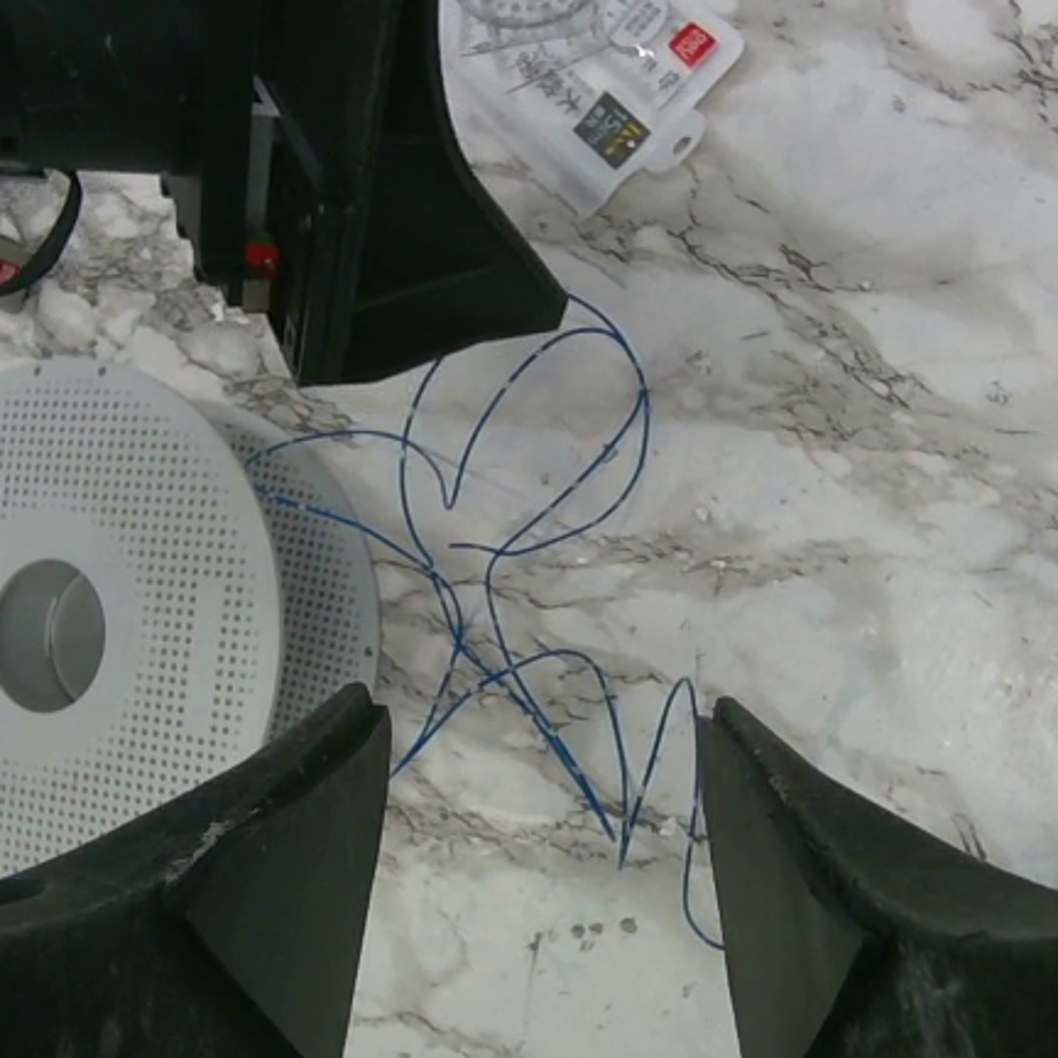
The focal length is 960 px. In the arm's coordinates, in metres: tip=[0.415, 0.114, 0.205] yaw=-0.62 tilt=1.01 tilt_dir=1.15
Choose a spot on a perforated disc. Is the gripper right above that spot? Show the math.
Perforated disc: pixel (20, 733)
Where the gripper would land: (727, 707)
Gap right in the image ~ -0.242 m
Gap up in the image ~ -0.007 m
Image right, in the arm's axes = (cos(yaw), sin(yaw)) = (cos(-0.62), sin(-0.62)) = (0.814, -0.581)
Image up, in the arm's axes = (-sin(yaw), cos(yaw)) = (0.581, 0.814)
Move = gap right * image right + gap up * image up = -0.242 * (0.814, -0.581) + (-0.007) * (0.581, 0.814) = (-0.201, 0.135) m
Target = tip + move = (0.415, 0.114) + (-0.201, 0.135) = (0.214, 0.249) m
Length of the move = sqrt((-0.201)**2 + 0.135**2) = 0.242 m
Lined up (within 0.02 m)? 0.242 >= 0.02, so no
